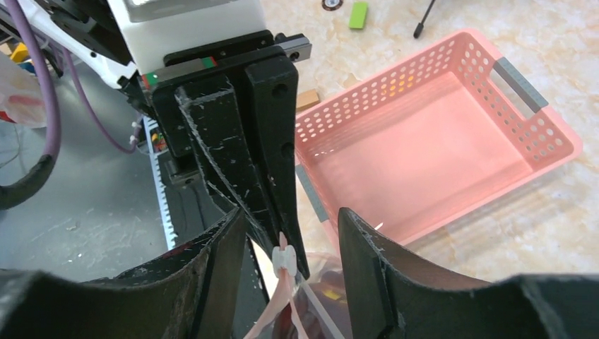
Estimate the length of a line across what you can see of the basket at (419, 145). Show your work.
True span ≈ 29.7 cm
Opposite edges: (311, 201), (532, 86)
Apparent span = sqrt((532 - 311)^2 + (201 - 86)^2) = 249 px
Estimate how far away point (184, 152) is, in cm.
15.5
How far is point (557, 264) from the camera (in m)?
0.369
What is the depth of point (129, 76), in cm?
40.2
